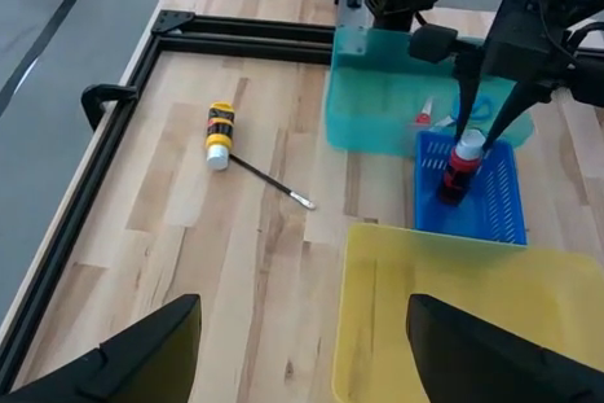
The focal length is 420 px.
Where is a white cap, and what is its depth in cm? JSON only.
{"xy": [470, 144], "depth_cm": 45.4}
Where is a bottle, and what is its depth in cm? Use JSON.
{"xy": [220, 112], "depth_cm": 57.2}
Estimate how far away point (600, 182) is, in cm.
54.4
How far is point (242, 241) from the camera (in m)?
0.506
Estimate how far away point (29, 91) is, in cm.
193.9
